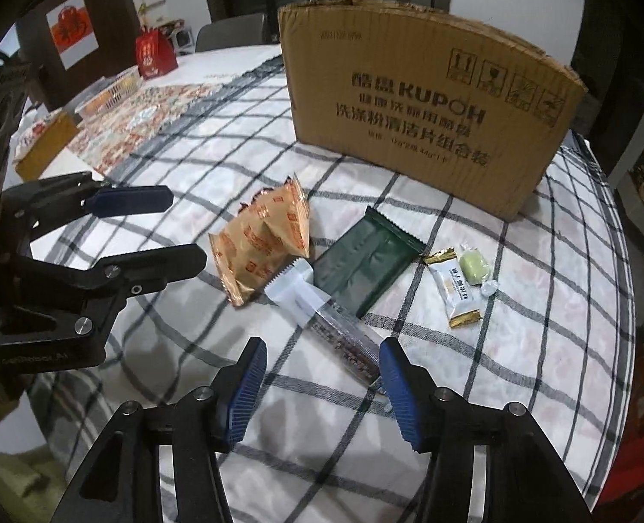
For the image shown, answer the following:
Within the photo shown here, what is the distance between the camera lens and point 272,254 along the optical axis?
0.167m

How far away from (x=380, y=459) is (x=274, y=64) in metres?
0.633

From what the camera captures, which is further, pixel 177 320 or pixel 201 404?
pixel 177 320

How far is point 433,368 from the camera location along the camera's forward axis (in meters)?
0.146

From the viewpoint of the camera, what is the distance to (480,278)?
0.545 feet

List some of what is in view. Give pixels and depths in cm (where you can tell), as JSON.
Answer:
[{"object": "tan fortune biscuit packet", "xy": [263, 245], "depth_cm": 16.4}, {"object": "pale green candy", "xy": [473, 266], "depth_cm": 17.0}, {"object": "tan box", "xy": [46, 145]}, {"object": "basket", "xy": [112, 91]}, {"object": "dark green packet", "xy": [366, 271], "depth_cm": 17.1}, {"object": "red gift bag", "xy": [153, 55]}]

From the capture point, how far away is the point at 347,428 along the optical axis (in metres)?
0.132

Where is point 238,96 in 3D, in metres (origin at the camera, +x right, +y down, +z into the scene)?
(-0.135, -0.269, 0.355)

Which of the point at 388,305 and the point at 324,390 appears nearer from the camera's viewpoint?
the point at 324,390

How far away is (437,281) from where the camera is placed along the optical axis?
0.174m

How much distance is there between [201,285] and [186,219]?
7.7 cm

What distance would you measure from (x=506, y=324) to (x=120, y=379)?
0.975ft

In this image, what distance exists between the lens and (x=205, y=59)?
1.938ft

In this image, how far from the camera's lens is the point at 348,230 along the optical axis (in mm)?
188

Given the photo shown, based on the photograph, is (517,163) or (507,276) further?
(507,276)

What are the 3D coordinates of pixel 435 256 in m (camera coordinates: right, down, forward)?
(0.084, -0.004, 0.184)

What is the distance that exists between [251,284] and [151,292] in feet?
0.265

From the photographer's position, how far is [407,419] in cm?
6.9
